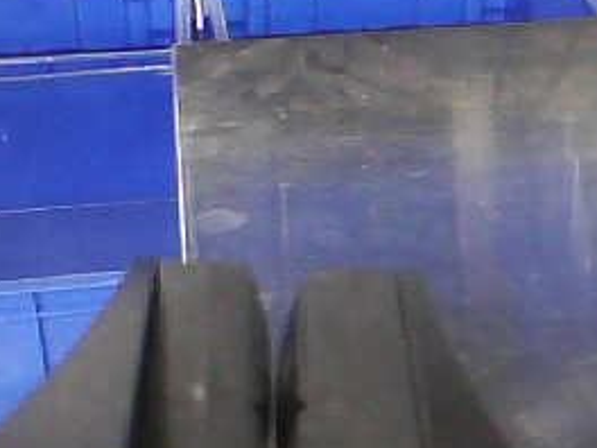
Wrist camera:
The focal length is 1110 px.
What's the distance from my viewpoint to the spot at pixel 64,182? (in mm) 1187 millimetres.
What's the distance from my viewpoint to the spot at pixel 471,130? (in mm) 565 millimetres.
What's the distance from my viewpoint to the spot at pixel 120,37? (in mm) 1442 millimetres.
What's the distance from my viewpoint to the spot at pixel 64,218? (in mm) 1192 millimetres.
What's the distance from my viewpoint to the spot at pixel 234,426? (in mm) 95 millimetres.
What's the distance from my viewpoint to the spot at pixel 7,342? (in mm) 872 millimetres.
